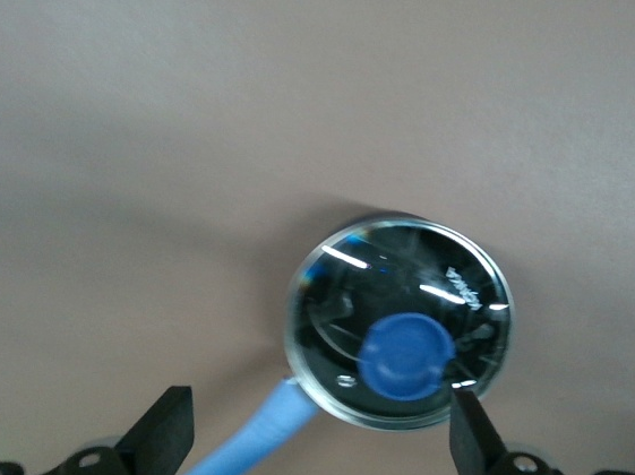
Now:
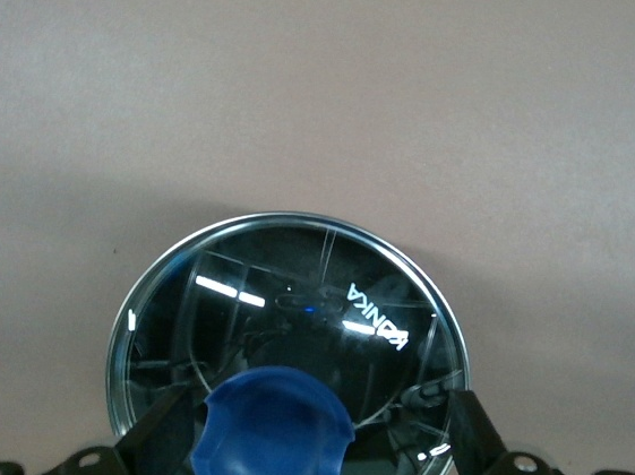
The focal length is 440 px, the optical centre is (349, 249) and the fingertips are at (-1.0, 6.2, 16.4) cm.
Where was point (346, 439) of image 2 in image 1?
[449, 360]
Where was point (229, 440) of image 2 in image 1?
[379, 352]
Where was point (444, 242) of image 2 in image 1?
[497, 239]
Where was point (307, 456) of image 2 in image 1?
[421, 364]
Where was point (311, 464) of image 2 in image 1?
[423, 369]
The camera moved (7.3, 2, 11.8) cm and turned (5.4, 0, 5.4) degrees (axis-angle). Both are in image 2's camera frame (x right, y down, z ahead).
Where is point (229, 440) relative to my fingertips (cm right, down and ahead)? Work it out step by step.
In image 1: (379, 352)
Lens distortion: small
Without the rotation = (379, 352) rotated by (-5.4, 0, -5.4) degrees = (392, 393)
Disparity in x = 392 − 229 = 163 px
Pixels from centre = 392 − 349 = 43 px
Depth = (focal length × move right − pixels from centre × move ahead) ÷ disparity = (440 × 7.3 − 43 × 11.8) ÷ 163 = (3212 − 507.4) ÷ 163 = 2704.6 ÷ 163 = 16.6 cm
Right of the camera = (x − centre x) × depth ÷ focal length = (229 − 349) × 16.6 ÷ 440 = -4.5 cm
Down from the camera = (y − centre y) × depth ÷ focal length = (440 − 249) × 16.6 ÷ 440 = 7.2 cm
Offset = (right, down, depth) − fingertips = (-4.5, 7.2, 16.6) − (-1.0, 6.2, 16.4) = (-3.5, 1.0, 0.2) cm
Would closing now pinch that exact spot? maybe
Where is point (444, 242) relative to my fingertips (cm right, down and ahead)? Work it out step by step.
In image 1: (497, 239)
Lens distortion: small
Without the rotation = (497, 239) rotated by (-5.4, 0, -5.4) degrees = (497, 267)
Disparity in x = 497 − 444 = 53 px
Pixels from centre = 497 − 349 = 148 px
Depth = (focal length × move right − pixels from centre × move ahead) ÷ disparity = (440 × 7.3 − 148 × 11.8) ÷ 53 = (3212 − 1746.4) ÷ 53 = 1465.6 ÷ 53 = 27.7 cm
Right of the camera = (x − centre x) × depth ÷ focal length = (444 − 349) × 27.7 ÷ 440 = 6.0 cm
Down from the camera = (y − centre y) × depth ÷ focal length = (242 − 249) × 27.7 ÷ 440 = -0.4 cm
Offset = (right, down, depth) − fingertips = (6.0, -0.4, 27.7) − (-1.0, 6.2, 16.4) = (7.0, -6.6, 11.3) cm
Would closing now pinch that exact spot? no
